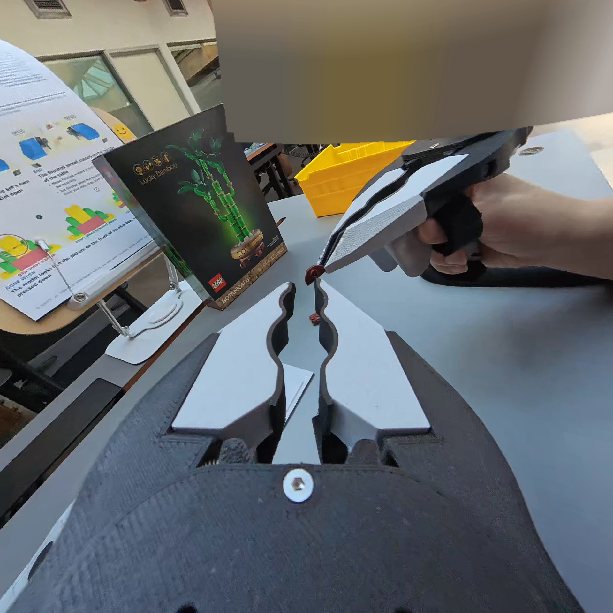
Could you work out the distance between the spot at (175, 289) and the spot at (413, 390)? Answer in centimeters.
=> 60 centimeters
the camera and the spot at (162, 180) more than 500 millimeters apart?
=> nope
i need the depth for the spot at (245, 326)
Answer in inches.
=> 4 inches
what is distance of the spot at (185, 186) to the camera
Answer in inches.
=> 15 inches
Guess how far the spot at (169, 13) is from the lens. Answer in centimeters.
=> 419 centimeters
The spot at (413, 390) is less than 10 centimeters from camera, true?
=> yep
